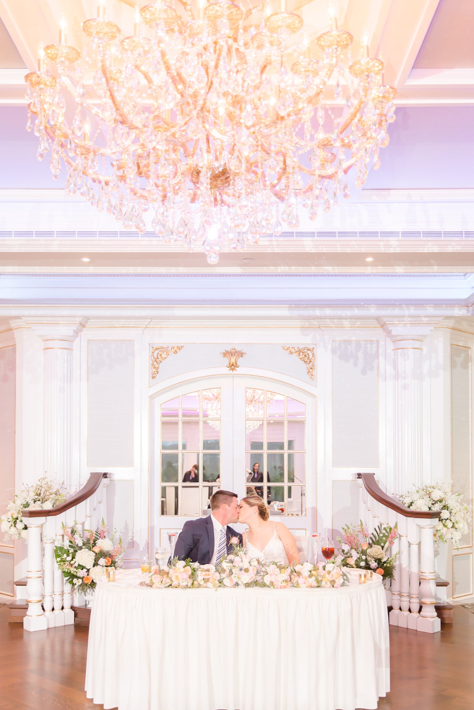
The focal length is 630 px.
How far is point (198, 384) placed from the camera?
7014 mm

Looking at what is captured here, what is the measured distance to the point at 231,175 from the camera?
2886 millimetres

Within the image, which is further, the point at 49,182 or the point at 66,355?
the point at 66,355

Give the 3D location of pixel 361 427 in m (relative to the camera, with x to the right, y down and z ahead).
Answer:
(1.36, 0.80, 6.89)

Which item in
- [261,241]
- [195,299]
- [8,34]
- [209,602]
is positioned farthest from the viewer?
[195,299]

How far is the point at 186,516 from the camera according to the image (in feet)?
22.4

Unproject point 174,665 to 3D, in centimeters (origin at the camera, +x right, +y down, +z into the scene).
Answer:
(-37, 184, 369)

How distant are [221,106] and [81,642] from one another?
4.57m

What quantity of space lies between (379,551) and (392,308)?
2.40 meters

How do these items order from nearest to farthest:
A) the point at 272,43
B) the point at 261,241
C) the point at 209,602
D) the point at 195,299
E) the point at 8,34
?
the point at 272,43, the point at 8,34, the point at 209,602, the point at 261,241, the point at 195,299

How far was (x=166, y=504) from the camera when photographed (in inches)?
271

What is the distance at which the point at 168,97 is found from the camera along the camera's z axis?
2408mm

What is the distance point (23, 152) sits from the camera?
3843 mm

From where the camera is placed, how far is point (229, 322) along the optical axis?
691 cm

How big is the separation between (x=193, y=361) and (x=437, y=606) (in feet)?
11.4

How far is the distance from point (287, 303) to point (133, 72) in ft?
13.5

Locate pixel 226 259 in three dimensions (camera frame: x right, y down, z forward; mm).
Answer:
(-79, -730, 4817)

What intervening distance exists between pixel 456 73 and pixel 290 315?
3.78 m

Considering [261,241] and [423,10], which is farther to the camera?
[261,241]

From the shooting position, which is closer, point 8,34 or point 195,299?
point 8,34

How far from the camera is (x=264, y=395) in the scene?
7.02m

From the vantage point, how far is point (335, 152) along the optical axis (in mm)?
4065

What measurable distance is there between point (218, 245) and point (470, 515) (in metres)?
4.82
